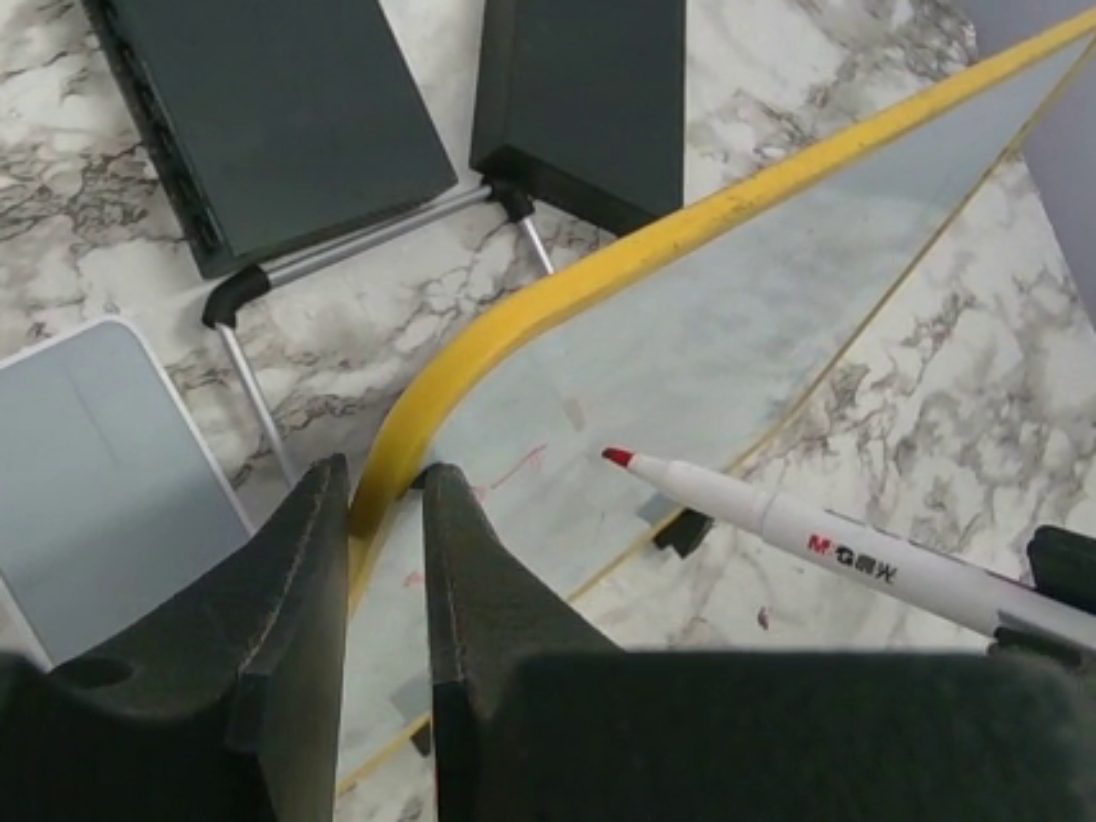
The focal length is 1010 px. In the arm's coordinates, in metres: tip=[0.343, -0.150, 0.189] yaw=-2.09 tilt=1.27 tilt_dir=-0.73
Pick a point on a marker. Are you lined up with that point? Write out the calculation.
Marker: pixel (984, 603)
Spot straight below the gripper: (91, 585)
Offset right in the picture ≈ 0.085 m
Offset up in the picture ≈ -0.016 m
Picture right, in the arm's axes = (cos(yaw), sin(yaw)) = (cos(-2.09), sin(-2.09)) = (-0.496, -0.868)
Picture up, in the arm's axes = (-sin(yaw), cos(yaw)) = (0.868, -0.496)
Move = offset right · picture right + offset up · picture up = 0.085 · (-0.496, -0.868) + (-0.016) · (0.868, -0.496) = (-0.056, -0.066) m
Goal = tip + move = (0.343, -0.150) + (-0.056, -0.066) = (0.287, -0.216) m
Length of the move = √((-0.056)² + (-0.066)²) = 0.087 m
Lined up (within 0.02 m)? 0.087 ≥ 0.02, so no
